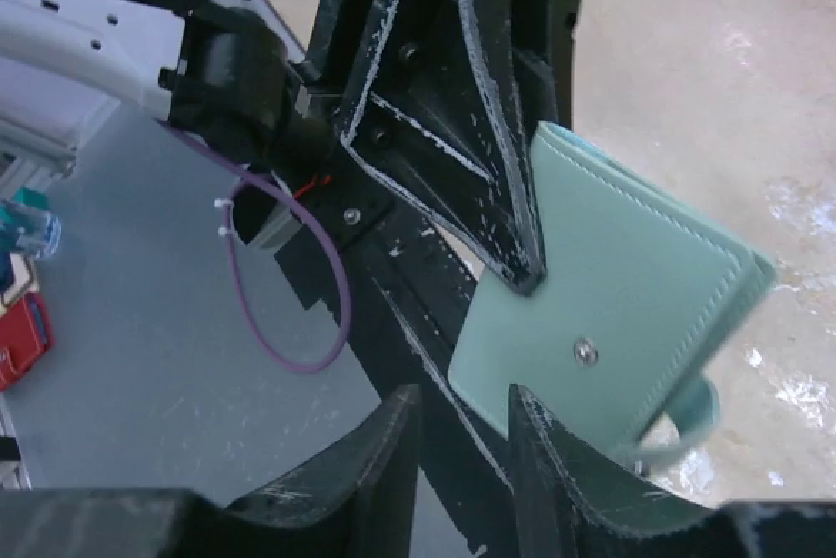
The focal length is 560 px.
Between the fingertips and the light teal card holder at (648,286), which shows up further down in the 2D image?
the fingertips
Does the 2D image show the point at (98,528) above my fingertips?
no
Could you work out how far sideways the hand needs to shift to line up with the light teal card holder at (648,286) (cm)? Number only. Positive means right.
5.2
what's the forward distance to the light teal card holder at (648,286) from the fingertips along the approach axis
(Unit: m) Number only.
0.028
